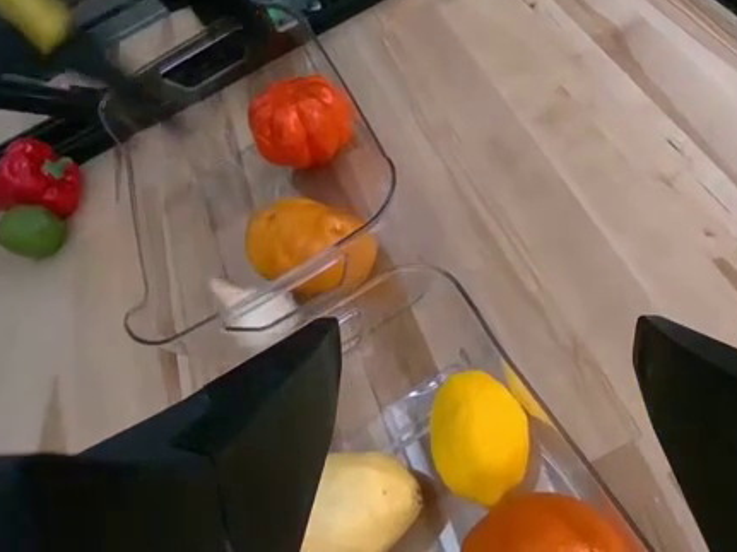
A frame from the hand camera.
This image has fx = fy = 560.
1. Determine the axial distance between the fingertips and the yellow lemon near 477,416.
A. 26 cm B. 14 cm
B
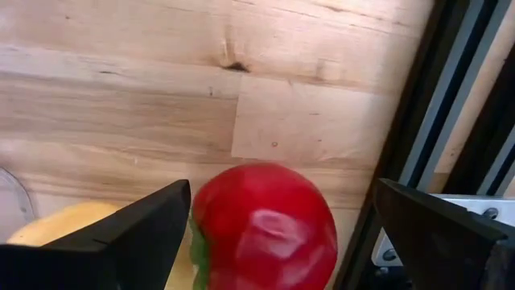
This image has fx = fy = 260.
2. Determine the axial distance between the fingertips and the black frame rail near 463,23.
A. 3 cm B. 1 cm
A
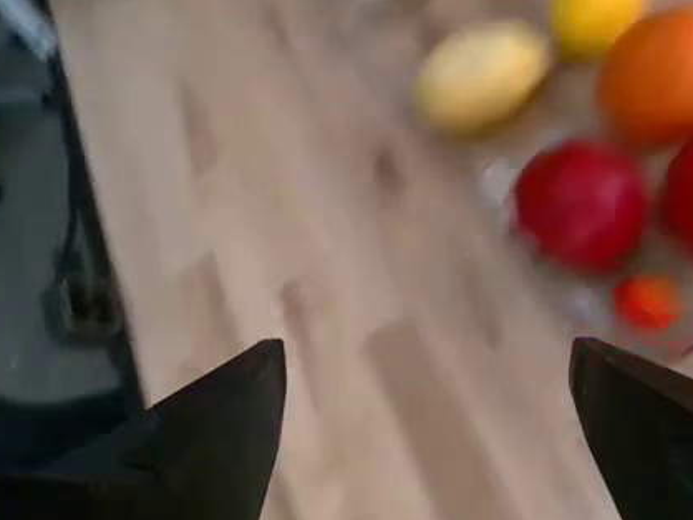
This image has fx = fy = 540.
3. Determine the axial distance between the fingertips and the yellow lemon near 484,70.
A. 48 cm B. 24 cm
B
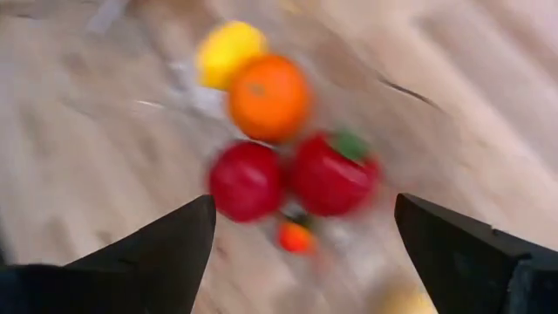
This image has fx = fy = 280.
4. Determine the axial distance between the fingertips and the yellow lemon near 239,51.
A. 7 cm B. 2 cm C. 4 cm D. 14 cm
D
